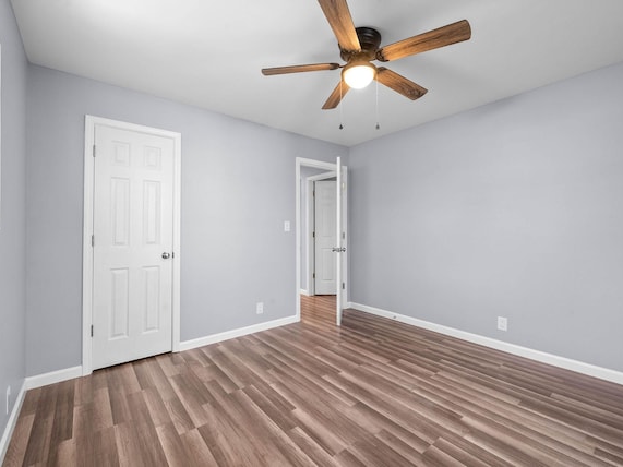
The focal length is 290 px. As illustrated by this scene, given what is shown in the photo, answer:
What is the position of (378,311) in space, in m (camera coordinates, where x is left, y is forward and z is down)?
(-0.99, 4.22, 1.14)

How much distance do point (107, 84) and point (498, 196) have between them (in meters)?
3.96

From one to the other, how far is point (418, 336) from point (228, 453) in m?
2.43

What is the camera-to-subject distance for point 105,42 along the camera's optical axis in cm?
214

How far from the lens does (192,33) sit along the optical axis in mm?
2031

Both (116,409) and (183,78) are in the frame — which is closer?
(116,409)

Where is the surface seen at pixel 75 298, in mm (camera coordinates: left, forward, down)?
(2000, 2539, 553)

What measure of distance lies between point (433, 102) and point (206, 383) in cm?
345

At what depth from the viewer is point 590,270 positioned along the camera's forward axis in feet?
7.90

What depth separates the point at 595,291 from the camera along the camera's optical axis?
7.83 ft

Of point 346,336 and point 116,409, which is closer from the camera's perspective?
point 116,409

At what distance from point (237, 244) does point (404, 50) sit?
2.58 m

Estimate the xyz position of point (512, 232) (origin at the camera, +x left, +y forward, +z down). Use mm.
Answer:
(-2050, 2885, -5)

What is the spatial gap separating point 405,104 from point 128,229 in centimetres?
307

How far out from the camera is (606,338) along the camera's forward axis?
2.33 metres

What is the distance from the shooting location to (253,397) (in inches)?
84.9

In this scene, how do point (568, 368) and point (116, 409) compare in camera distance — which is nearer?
point (116, 409)

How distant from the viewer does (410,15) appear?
5.94 feet

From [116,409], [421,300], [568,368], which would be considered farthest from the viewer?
[421,300]

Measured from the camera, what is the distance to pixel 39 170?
94.9 inches

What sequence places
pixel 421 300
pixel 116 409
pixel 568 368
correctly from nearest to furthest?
1. pixel 116 409
2. pixel 568 368
3. pixel 421 300

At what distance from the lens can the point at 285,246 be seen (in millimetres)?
3903

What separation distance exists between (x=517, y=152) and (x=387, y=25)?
6.31ft
